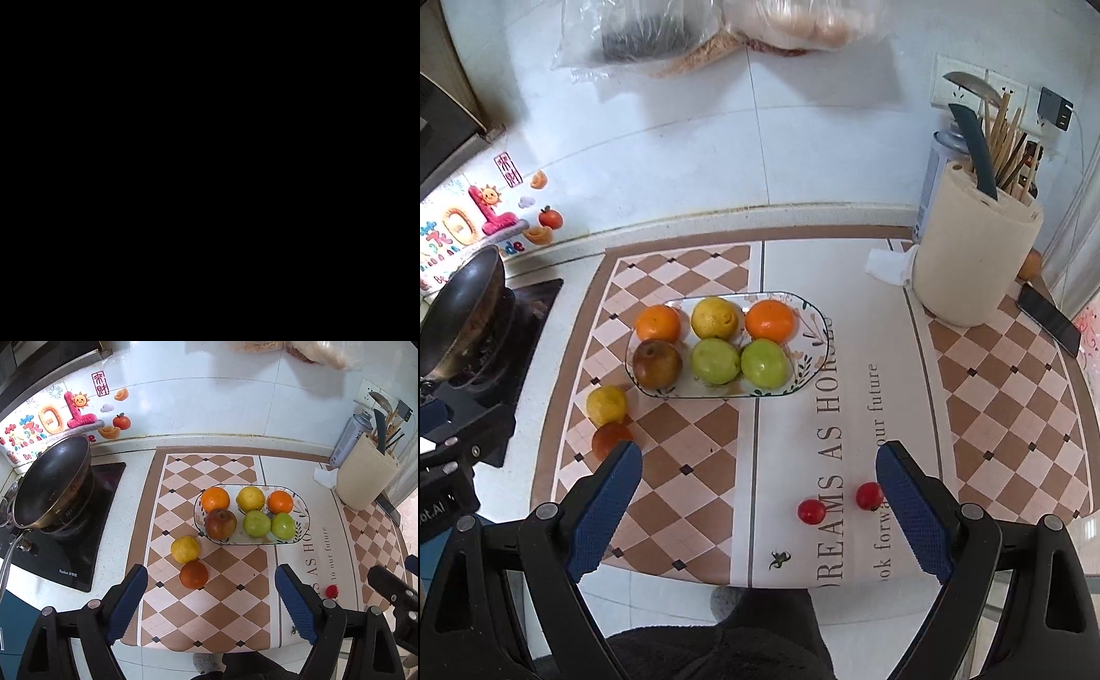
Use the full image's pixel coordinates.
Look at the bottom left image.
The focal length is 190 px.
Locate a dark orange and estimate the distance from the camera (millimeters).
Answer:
(193, 574), 320 millimeters

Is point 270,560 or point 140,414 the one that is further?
point 140,414

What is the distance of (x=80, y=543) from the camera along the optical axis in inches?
15.58

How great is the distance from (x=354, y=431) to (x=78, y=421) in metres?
0.88

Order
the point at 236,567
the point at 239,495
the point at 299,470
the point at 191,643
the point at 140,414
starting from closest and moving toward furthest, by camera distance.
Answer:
1. the point at 191,643
2. the point at 236,567
3. the point at 239,495
4. the point at 140,414
5. the point at 299,470

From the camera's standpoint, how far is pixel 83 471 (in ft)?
1.15

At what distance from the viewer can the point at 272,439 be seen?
1.771 ft

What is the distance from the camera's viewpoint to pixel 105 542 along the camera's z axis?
0.40 meters

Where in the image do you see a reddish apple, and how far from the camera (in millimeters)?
(220, 523), 356 millimeters

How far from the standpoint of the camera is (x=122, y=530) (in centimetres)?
42.2

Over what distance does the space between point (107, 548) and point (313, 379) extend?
0.69 m

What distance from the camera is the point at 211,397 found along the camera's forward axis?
1.420 ft

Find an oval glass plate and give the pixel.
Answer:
[302,517]

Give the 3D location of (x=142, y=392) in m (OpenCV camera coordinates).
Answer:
(-0.182, -0.325, 0.406)

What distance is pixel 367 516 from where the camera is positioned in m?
0.44

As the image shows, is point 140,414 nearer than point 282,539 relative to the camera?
No

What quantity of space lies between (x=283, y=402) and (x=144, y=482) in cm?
46.1

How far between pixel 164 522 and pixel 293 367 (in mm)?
521

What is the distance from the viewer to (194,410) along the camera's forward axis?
1.546 ft

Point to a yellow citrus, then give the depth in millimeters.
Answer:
(185,549), 345 millimeters

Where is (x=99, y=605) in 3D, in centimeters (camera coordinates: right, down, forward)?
(-5.2, 4.4, 6.7)
